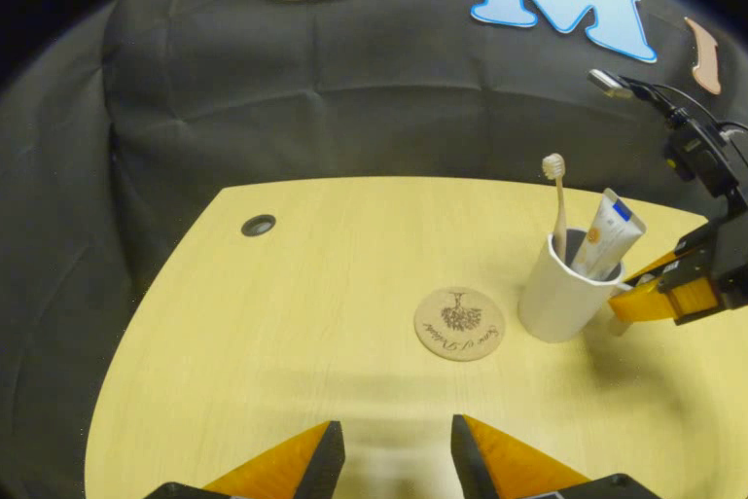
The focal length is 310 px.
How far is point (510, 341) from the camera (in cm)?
32.6
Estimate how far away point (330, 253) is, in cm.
42.8
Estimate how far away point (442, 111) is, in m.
0.47
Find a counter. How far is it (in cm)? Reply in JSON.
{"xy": [267, 344], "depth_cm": 33.7}
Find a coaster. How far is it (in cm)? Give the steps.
Pixel: (460, 324)
Endpoints: (413, 324), (504, 324)
Apparent size = 504 − 413 = 91 px
Actual size ≈ 10.5 cm
Depth = focal length × actual size ÷ apparent size = 310 × 10.5 ÷ 91 = 35.8 cm
